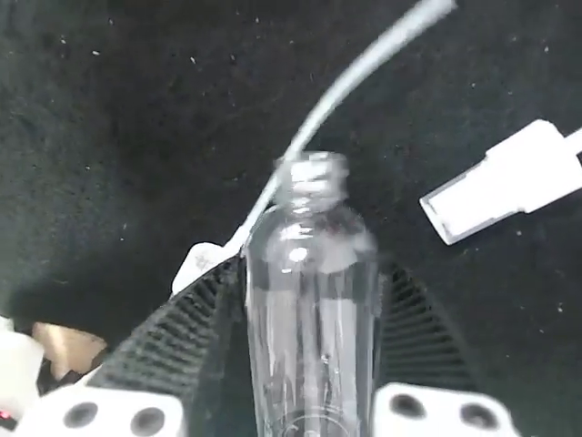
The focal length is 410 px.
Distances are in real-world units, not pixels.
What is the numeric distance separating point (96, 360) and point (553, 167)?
0.629 feet

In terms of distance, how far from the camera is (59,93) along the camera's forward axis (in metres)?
0.15

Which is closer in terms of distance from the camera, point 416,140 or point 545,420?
point 416,140

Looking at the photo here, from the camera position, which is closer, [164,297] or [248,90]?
[248,90]

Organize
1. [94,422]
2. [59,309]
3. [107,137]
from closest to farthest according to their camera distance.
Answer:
[94,422] → [107,137] → [59,309]

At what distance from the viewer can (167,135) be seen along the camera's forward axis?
15.0 centimetres

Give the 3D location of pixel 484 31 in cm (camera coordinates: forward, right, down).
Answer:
(12.4, 5.9, -5.4)

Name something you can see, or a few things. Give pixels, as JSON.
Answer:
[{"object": "uncapped clear bottle", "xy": [314, 273]}]

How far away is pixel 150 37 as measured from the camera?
14.1 cm

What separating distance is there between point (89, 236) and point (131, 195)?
27 millimetres

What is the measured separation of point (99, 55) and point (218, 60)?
1.70 inches

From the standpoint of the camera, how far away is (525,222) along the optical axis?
0.452ft

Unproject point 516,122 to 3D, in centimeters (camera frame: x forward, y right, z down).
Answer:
(13.0, 7.2, -2.8)

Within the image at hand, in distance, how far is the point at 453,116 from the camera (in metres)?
0.13

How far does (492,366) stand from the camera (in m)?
0.15

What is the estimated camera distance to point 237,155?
0.15 meters

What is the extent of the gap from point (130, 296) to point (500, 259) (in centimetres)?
14.3

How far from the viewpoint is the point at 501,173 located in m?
0.12
